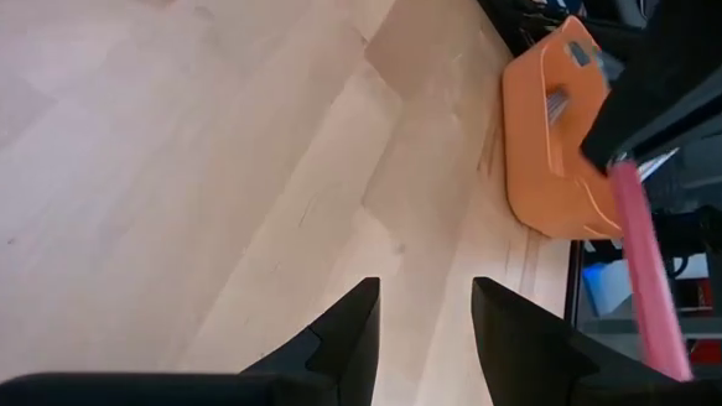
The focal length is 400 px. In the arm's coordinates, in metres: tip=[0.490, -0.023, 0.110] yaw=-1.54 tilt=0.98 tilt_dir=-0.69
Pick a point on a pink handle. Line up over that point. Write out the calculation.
Pink handle: at (622, 182)
Going straight down, the gripper lands at: (238, 320)
Error right in the image ≈ 0.103 m
Error up in the image ≈ 0.057 m
Image right, in the arm's axes = (cos(yaw), sin(yaw)) = (cos(-1.54), sin(-1.54)) = (0.031, -1.000)
Image up, in the arm's axes = (-sin(yaw), cos(yaw)) = (1.000, 0.031)
Move = error right * image right + error up * image up = 0.103 * (0.031, -1.000) + 0.057 * (1.000, 0.031) = (0.060, -0.101) m
New position = tip + move = (0.490, -0.023) + (0.060, -0.101) = (0.550, -0.124) m
Distance to move = sqrt(0.060^2 + (-0.101)^2) = 0.117 m
Already lined up (within 0.02 m)? 0.117 >= 0.02, so no
